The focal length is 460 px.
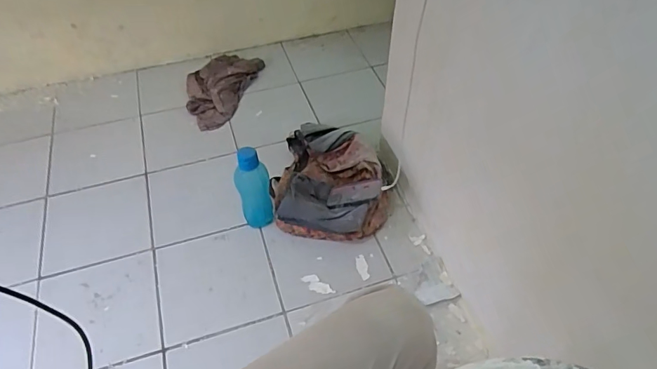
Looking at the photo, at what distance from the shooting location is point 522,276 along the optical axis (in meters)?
1.161

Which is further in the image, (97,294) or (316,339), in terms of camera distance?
(97,294)

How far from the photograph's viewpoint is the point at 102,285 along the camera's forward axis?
1260mm

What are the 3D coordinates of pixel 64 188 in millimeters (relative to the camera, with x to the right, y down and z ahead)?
(-873, 13, 1513)

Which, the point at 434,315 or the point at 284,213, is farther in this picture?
the point at 284,213

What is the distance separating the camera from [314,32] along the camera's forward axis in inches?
83.94

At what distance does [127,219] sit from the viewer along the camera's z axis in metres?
1.443

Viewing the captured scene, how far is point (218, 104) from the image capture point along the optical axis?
1.759 metres

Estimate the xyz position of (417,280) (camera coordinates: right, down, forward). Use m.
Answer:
(0.242, 0.261, 1.236)

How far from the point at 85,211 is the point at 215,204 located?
433mm

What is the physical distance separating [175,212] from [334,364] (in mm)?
1046

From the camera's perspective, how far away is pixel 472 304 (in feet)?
3.994

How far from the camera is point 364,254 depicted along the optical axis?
51.39 inches

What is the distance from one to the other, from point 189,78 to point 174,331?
1012 millimetres

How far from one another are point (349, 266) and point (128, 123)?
3.343 feet

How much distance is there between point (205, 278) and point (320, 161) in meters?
0.489

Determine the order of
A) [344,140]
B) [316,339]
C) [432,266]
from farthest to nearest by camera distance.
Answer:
[344,140] → [432,266] → [316,339]

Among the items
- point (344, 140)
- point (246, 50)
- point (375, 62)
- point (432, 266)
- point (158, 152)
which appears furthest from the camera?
point (246, 50)

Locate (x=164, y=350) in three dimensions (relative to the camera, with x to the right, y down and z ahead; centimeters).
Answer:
(-40.8, 41.4, 114.0)

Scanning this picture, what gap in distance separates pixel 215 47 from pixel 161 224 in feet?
3.155

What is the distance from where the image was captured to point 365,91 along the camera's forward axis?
1.877 m

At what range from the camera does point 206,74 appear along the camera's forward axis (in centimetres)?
184.5

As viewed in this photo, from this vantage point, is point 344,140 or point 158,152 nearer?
point 344,140
